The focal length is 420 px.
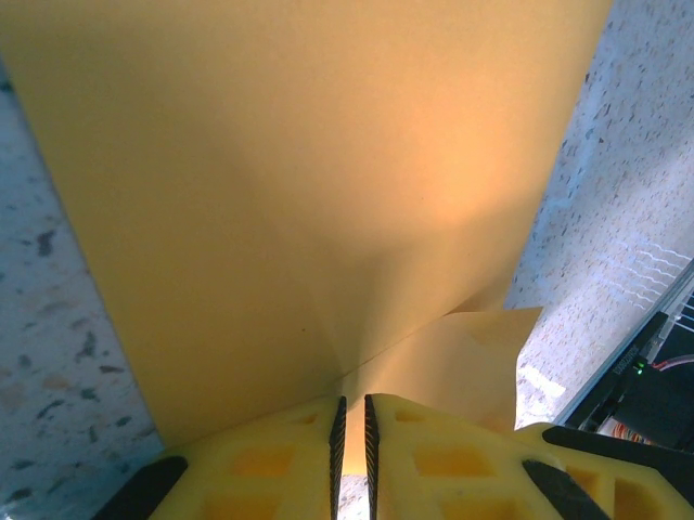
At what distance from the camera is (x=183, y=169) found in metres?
0.05

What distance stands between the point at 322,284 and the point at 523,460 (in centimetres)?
4.1

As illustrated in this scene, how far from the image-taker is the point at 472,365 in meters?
0.13

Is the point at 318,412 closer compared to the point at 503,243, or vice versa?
the point at 318,412

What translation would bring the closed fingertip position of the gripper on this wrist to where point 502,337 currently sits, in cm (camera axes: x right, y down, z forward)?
(4.6, -1.1, 3.4)

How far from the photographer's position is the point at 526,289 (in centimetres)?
14.2

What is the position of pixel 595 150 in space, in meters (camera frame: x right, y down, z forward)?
(0.077, -0.034, 0.129)

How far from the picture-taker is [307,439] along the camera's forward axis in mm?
68

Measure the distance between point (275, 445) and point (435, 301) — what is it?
5.1 cm

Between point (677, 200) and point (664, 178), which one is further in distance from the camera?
point (677, 200)

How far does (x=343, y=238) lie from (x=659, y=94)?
0.475ft

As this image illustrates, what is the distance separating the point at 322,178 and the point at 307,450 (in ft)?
0.14

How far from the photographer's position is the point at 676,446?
0.36 m

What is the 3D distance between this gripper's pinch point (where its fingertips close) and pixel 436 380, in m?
0.04

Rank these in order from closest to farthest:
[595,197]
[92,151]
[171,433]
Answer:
[92,151]
[171,433]
[595,197]

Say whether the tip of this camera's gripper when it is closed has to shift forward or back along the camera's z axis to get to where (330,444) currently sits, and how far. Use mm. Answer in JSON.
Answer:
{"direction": "back", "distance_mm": 24}

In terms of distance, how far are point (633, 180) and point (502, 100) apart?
0.12 meters

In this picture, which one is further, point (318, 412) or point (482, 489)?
point (318, 412)

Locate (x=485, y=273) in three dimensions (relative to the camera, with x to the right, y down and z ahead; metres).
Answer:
(0.037, 0.004, 0.113)

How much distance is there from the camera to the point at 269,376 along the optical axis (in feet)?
0.24

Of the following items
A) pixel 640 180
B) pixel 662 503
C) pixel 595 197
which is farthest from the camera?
pixel 640 180

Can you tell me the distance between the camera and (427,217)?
84 mm

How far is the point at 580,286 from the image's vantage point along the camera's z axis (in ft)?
0.62

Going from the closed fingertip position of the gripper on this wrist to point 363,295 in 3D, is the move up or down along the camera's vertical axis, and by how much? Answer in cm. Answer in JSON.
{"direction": "up", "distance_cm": 2.7}

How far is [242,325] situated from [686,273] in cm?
56.2

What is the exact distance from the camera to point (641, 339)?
1.338ft

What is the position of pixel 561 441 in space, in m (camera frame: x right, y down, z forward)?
(0.058, 0.049, 0.113)
